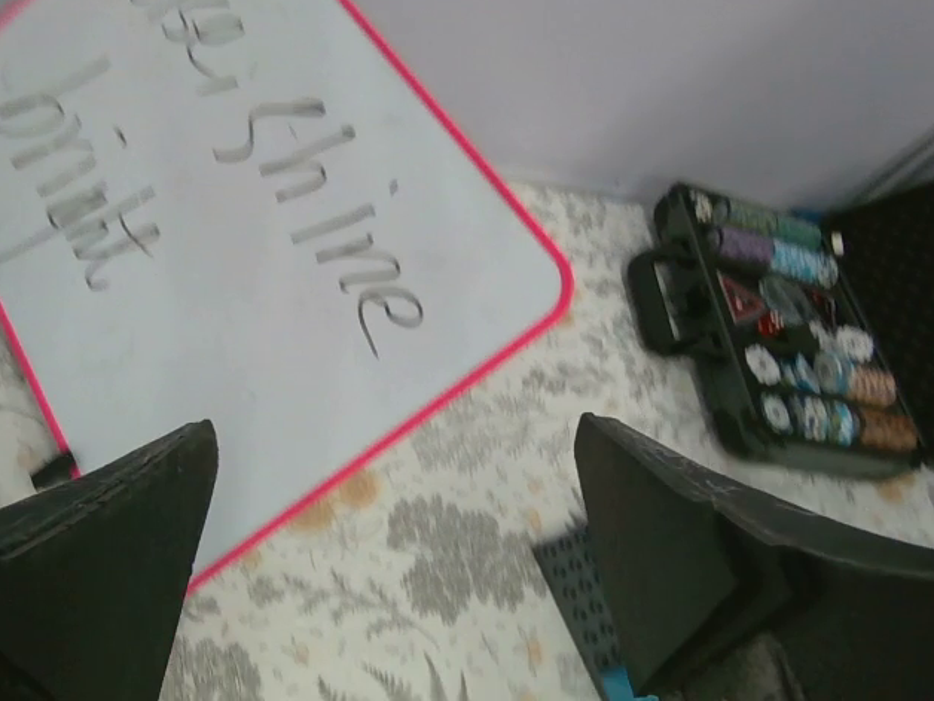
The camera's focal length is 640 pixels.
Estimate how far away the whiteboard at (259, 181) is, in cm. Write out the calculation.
Physical size ≈ 30.0 cm
Edges: (19, 360), (408, 71)
Size in pixels = √((408 - 19)² + (360 - 71)²) = 485 px
Depth = focal length × physical size / size in pixels = 640 × 30.0 / 485 = 39.6 cm
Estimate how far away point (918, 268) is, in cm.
70.8
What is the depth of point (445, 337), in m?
0.324
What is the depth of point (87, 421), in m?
0.381
